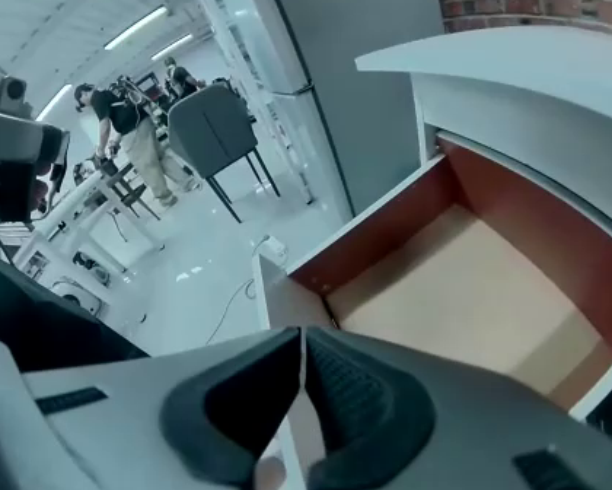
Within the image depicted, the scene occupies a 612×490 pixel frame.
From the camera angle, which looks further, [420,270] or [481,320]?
[420,270]

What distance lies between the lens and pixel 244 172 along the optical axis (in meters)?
2.025

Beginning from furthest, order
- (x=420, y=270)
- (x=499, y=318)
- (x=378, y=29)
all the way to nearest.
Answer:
(x=378, y=29) > (x=420, y=270) > (x=499, y=318)

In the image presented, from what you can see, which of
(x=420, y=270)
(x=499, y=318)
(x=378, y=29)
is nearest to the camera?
(x=499, y=318)

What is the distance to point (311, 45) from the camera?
412 mm

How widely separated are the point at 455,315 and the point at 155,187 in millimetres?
2623

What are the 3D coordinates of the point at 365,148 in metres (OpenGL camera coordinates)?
(0.189, 0.303, -0.643)

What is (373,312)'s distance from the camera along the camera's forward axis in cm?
32.1

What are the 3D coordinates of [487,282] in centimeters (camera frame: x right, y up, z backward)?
(23.7, -5.4, -24.5)

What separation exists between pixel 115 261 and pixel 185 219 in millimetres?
778

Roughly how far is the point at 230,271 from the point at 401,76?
1.241 m

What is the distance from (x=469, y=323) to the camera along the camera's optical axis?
237 millimetres

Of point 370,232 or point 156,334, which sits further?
point 156,334

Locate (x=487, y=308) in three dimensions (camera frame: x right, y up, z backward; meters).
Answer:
(0.226, -0.085, -0.232)

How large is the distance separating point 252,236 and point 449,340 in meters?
1.277

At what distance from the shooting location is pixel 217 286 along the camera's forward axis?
123.5 centimetres

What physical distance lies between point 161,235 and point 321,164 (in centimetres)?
190.6

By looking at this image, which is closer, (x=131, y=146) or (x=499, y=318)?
(x=499, y=318)

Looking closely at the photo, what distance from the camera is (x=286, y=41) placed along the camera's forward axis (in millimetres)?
392

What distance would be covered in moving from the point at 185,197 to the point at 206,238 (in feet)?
3.237

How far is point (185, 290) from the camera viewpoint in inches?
51.44

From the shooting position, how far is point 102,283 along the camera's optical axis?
1581 millimetres

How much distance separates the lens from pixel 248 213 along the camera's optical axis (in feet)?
5.171
